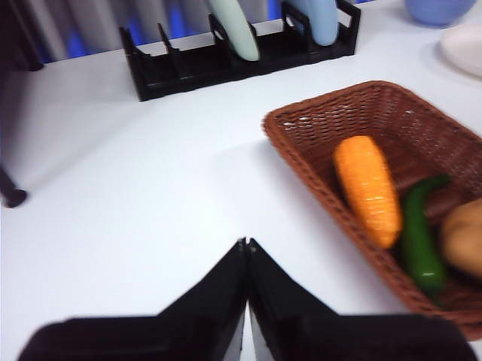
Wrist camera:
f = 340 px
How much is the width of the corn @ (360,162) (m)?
0.046
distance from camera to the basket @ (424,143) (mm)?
406
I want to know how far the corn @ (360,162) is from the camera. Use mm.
350
